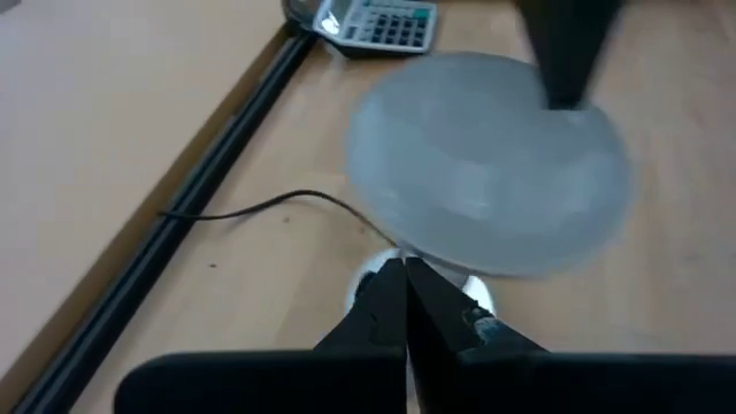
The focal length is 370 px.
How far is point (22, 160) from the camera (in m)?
0.445
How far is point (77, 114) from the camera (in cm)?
49.0
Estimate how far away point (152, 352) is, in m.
0.274
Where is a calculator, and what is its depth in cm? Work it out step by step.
Location: (372, 28)
Edge pixels: (313, 28), (434, 28)
Size in pixels = 434 - 313 = 121 px
Actual size ≈ 14.9 cm
Distance = focal length * actual size / size in pixels = 370 * 14.9 / 121 = 45.6 cm
